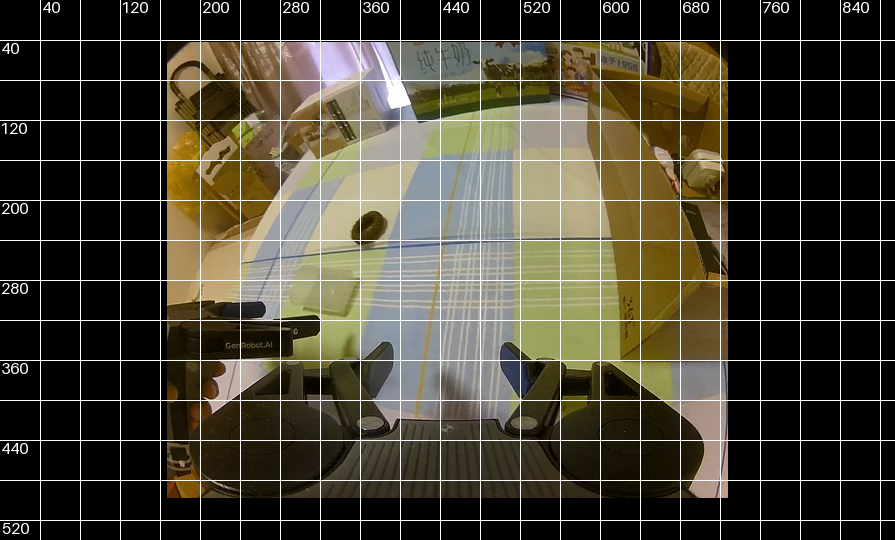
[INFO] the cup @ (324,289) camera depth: 29.5 centimetres
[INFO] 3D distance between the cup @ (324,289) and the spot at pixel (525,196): 26.5 centimetres
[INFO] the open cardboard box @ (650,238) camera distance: 12.8 centimetres
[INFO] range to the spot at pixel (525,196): 28.7 centimetres
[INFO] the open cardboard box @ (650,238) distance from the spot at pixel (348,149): 54.9 centimetres
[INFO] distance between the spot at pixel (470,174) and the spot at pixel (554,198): 11.9 centimetres
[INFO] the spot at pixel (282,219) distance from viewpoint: 41.2 centimetres
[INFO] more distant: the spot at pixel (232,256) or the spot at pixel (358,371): the spot at pixel (232,256)
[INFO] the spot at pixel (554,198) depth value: 27.5 centimetres
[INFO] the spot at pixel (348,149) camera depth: 47.5 centimetres
